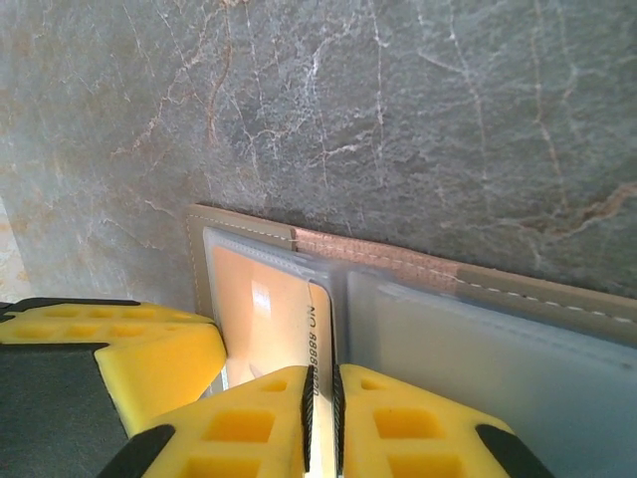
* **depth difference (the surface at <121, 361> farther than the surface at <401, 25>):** 3.4 cm.
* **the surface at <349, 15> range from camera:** 7.5 cm.
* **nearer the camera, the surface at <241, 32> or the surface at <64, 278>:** The surface at <241, 32>.
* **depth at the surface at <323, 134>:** 8.9 cm.
